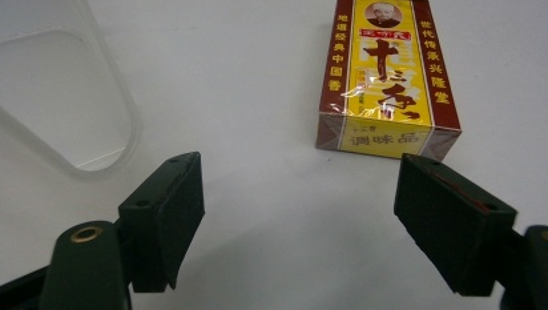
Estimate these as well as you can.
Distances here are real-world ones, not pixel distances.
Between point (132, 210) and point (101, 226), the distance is 8 mm.
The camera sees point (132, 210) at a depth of 63 mm.
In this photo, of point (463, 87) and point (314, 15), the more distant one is point (314, 15).
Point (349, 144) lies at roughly 137 mm from the camera.
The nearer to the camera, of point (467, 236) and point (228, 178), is point (467, 236).
